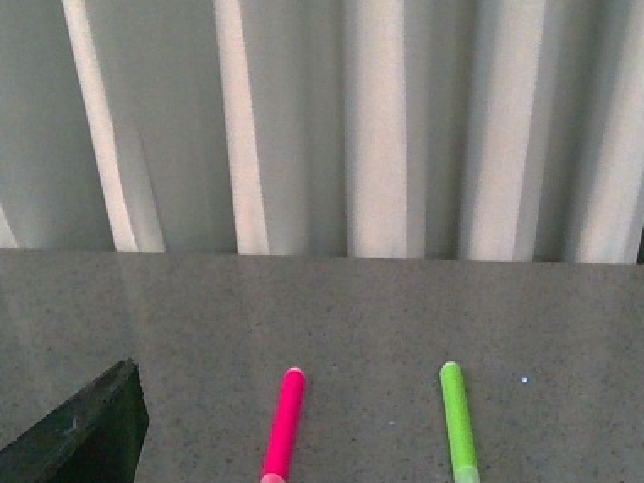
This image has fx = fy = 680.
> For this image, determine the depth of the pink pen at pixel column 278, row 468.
about 0.417 m
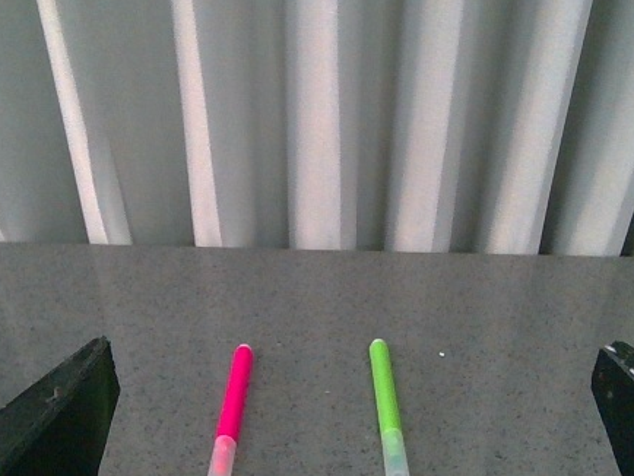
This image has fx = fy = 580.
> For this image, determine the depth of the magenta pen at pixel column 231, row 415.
about 0.427 m
